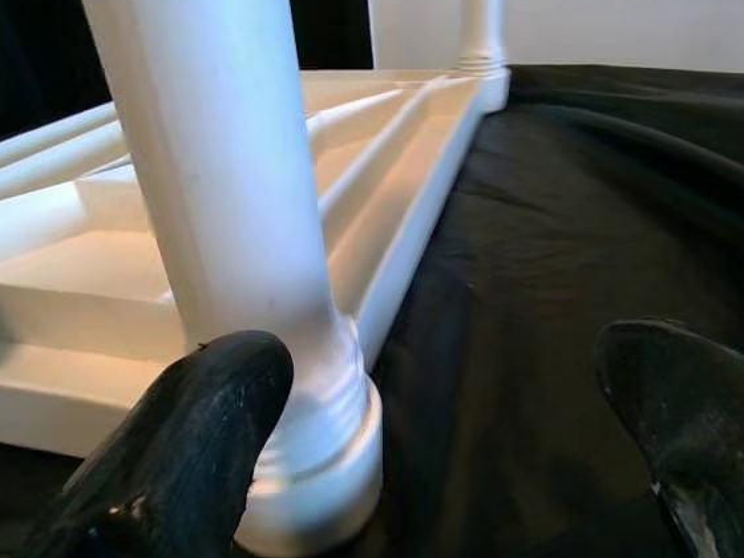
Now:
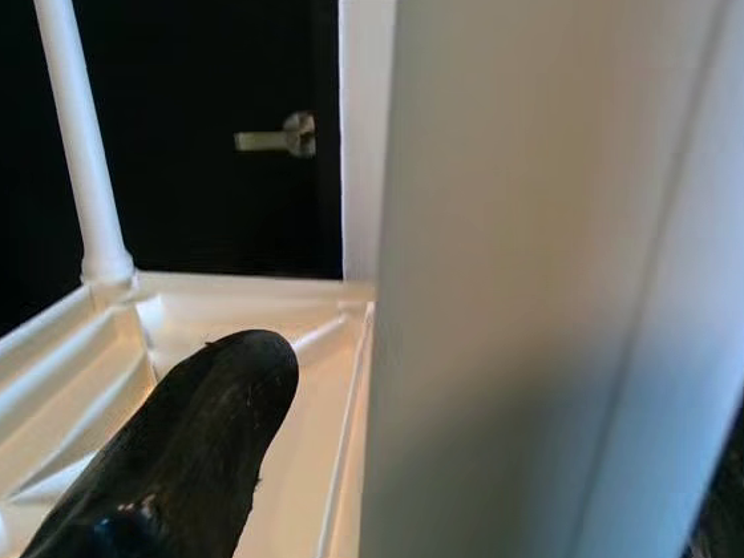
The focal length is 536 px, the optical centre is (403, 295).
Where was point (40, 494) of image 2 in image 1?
[104, 187]
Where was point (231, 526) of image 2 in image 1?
on the gripper
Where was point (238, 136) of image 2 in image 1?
out of view
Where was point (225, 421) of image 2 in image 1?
on the gripper
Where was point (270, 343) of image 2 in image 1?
on the gripper
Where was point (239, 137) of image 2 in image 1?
out of view
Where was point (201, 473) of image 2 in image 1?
on the gripper
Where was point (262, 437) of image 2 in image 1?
on the gripper
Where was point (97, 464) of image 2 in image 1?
on the gripper
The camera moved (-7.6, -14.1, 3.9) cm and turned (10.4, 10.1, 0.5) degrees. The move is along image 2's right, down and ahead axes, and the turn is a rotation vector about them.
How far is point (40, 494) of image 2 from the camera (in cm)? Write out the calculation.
Match in image 1: (104, 187)
Lens distortion: small
Without the rotation = (104, 187) rotated by (-10.4, -10.1, -0.5) degrees = (-27, 282)
Parallax in y = 282 - 494 = -212 px
Pixels from centre = 282 - 295 = -13 px
Depth = (focal length * move down - pixels from centre * move ahead) / parallax = (536 * (-14.1) - (-13) * 3.9) / (-212) = (-7557.6 - (-50.7)) / (-212) = -7506.9 / (-212) = 35.4 cm
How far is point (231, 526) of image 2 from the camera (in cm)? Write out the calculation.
Match in image 1: it moves with the camera, so can't triangulate
Depth by eye: about 6.8 cm
